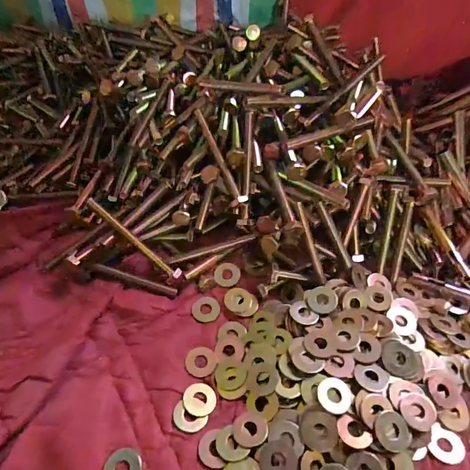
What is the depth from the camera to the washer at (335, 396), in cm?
27.4
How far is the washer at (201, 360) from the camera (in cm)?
30.5
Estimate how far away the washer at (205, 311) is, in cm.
33.7
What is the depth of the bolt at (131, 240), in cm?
34.3
